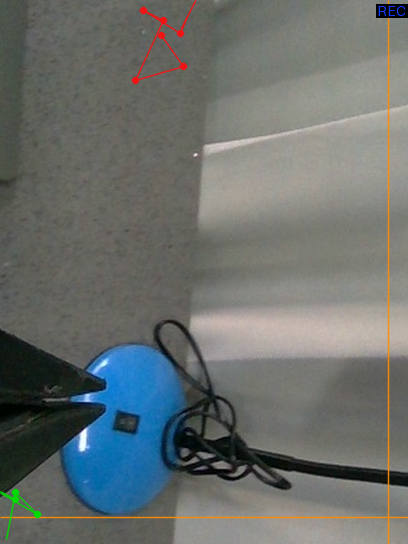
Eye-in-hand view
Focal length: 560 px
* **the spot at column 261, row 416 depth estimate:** 511 mm
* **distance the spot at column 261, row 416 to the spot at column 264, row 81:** 344 mm
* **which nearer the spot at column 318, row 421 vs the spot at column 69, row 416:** The spot at column 69, row 416
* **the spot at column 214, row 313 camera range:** 538 mm
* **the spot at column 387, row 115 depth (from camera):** 449 mm
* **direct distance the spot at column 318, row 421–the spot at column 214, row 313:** 143 mm
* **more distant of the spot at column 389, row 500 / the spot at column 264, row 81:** The spot at column 264, row 81
